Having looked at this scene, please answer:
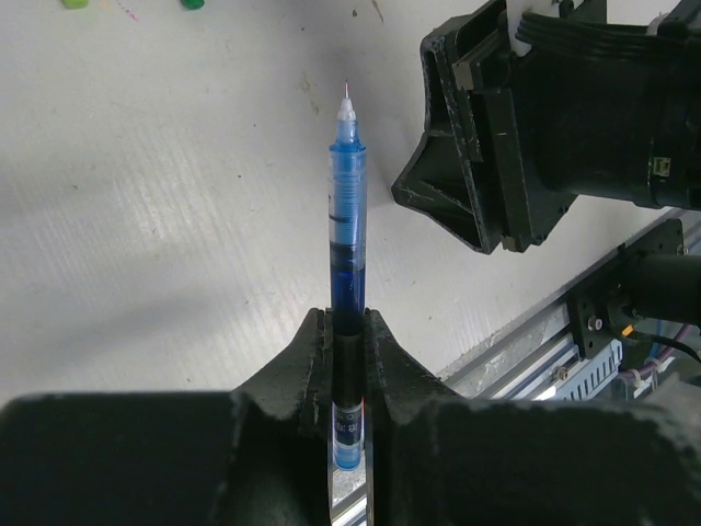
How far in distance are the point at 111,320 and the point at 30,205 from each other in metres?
0.057

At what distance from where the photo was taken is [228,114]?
0.210 metres

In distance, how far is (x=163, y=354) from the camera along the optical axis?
0.205 m

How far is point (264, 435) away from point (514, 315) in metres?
0.322

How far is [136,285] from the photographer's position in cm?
19.6

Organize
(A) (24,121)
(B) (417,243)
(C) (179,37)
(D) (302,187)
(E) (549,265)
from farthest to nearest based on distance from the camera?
(E) (549,265)
(B) (417,243)
(D) (302,187)
(C) (179,37)
(A) (24,121)

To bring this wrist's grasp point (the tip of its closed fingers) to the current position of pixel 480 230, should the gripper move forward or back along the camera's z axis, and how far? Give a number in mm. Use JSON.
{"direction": "forward", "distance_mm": 48}

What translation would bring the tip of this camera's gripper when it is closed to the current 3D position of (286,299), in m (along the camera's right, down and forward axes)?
(-0.035, 0.000, 0.085)

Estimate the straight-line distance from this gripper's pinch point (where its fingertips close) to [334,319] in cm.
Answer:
2.8

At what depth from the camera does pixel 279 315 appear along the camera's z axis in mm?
233

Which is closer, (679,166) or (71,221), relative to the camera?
(679,166)

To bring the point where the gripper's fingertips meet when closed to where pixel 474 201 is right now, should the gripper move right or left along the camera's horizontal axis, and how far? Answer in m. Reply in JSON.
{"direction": "right", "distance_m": 0.054}

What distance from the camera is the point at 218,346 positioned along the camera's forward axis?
0.218m

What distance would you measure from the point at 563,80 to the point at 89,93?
188mm

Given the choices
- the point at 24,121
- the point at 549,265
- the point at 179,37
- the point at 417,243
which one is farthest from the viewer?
the point at 549,265

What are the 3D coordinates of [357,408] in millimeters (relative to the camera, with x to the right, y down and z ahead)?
(2, 42, 127)

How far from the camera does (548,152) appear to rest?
15.9cm

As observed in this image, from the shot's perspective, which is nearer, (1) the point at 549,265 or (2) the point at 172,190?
(2) the point at 172,190

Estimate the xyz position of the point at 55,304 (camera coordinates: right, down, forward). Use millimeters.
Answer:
(-126, 16, 180)

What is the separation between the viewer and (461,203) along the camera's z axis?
0.215 meters

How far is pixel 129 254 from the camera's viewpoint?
0.635ft

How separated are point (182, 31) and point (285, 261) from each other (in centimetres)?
11.9

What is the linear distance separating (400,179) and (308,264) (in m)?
0.071

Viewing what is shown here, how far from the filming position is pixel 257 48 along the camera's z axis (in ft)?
0.703

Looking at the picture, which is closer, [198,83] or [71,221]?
[71,221]

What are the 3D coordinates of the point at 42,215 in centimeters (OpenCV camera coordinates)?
(-12.8, -2.1, 17.5)

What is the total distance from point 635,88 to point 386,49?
0.506 ft
